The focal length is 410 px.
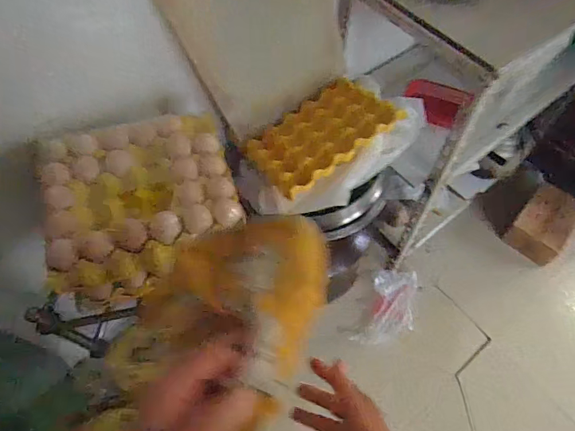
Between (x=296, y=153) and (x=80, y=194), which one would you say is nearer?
(x=80, y=194)

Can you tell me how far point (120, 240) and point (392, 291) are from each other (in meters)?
1.031

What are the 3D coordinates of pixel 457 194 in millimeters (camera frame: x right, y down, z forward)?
(609, -77, 1433)

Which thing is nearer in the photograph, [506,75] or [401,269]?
[506,75]

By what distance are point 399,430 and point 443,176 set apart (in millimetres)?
871

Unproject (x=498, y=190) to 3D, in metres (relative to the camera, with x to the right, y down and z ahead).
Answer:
(0.819, -0.097, 1.544)

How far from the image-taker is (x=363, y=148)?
0.805 m

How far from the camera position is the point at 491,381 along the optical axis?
52.83 inches

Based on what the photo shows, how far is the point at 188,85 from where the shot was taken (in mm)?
890

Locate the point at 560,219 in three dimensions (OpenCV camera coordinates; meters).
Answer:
(1.047, 0.014, 1.512)

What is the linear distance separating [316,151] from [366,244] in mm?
455

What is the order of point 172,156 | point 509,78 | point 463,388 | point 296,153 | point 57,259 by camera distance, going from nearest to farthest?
point 57,259 → point 172,156 → point 296,153 → point 509,78 → point 463,388

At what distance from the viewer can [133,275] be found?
62.7 centimetres

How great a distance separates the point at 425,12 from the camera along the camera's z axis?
33.45 inches

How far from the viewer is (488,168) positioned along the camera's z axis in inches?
56.16

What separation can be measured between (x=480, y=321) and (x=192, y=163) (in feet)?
3.866

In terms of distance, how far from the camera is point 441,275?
1471 mm

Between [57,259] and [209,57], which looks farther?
[209,57]

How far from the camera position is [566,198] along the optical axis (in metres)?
1.489

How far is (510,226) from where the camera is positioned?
5.290ft

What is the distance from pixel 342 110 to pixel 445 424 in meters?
1.095

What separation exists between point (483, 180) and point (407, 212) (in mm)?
412

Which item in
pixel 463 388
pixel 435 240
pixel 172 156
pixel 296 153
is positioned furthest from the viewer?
pixel 435 240
